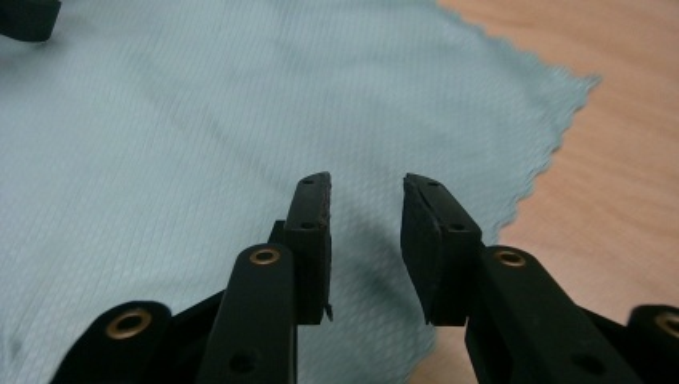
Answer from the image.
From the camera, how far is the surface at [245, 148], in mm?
138 millimeters
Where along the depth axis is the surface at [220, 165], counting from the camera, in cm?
13.5 centimeters
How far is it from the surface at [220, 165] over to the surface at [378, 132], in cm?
6.4 centimeters
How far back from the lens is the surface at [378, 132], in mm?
141 millimeters
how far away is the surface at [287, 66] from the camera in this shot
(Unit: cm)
15.6 centimeters
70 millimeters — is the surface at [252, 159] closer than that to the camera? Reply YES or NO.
NO
